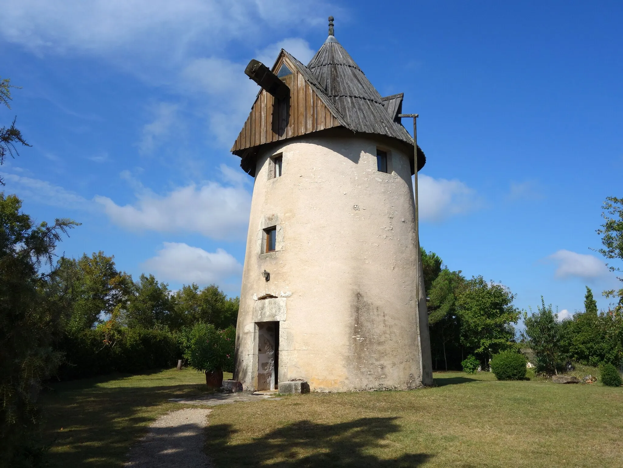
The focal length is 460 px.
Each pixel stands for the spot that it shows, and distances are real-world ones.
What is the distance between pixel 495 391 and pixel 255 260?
27.4 ft

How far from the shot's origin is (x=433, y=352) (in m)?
34.0

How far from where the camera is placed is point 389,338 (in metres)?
13.5

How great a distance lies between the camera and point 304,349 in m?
13.2

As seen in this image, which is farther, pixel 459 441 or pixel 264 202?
pixel 264 202

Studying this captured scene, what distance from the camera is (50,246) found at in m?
5.07

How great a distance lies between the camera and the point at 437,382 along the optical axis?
16719mm

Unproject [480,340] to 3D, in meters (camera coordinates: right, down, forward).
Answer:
(10.89, 6.88, 29.83)

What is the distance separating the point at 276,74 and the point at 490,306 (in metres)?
21.2

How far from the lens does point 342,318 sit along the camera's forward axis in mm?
13188

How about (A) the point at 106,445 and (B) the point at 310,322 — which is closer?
(A) the point at 106,445

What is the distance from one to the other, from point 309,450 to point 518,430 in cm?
403

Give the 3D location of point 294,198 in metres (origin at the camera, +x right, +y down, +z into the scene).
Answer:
(-0.55, -1.11, 14.48)

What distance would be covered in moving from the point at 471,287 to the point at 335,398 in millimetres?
22936

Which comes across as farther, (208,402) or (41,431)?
(208,402)

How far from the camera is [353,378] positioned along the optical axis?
1289cm

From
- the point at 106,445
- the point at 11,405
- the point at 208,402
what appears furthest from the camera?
the point at 208,402

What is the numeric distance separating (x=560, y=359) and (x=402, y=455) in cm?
2033

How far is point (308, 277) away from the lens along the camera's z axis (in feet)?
44.7

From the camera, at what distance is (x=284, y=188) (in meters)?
14.8

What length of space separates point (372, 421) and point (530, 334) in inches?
713

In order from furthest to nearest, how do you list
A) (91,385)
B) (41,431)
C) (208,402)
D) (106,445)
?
(91,385)
(208,402)
(106,445)
(41,431)

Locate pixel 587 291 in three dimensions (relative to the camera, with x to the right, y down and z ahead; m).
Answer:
(23.42, 4.86, 39.16)
